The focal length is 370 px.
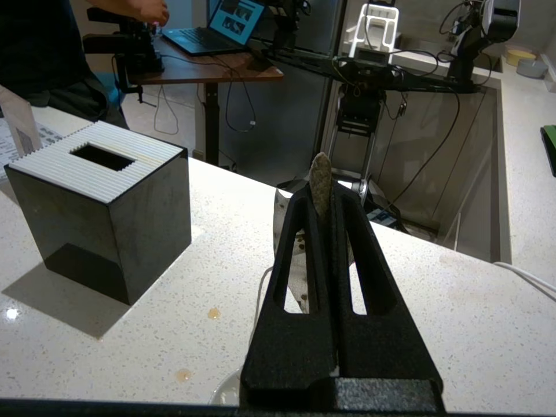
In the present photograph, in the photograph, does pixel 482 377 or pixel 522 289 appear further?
pixel 522 289

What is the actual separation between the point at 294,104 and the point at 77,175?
136.3cm

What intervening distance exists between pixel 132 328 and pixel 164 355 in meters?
0.053

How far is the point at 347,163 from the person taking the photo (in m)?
1.563

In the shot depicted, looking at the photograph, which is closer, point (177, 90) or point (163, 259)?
point (163, 259)

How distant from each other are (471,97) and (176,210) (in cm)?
127.3

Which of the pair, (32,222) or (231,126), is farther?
(231,126)

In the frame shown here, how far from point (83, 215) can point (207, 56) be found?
1.172 metres

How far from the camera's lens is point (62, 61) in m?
0.906

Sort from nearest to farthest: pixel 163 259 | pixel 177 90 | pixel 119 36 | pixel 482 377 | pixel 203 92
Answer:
pixel 482 377, pixel 163 259, pixel 119 36, pixel 203 92, pixel 177 90

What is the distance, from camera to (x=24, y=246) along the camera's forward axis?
1.668ft

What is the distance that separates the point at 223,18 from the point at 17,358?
5.047 ft

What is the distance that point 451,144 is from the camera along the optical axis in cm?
147.3

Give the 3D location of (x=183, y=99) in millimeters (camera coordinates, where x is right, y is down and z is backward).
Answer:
(-534, -608, -2126)

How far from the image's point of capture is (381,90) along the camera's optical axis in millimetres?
1259

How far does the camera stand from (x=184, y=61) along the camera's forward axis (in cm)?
136.2

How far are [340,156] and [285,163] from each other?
1.221 ft

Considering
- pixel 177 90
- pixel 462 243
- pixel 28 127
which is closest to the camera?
pixel 28 127

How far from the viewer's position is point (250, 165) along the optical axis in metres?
1.954

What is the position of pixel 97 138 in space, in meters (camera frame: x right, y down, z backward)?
(-0.216, -0.084, -0.455)

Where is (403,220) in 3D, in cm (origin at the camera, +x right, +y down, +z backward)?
(59.7, 5.9, -175.4)

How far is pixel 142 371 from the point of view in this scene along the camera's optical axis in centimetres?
38.8

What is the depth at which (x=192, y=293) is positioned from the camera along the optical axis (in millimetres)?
473
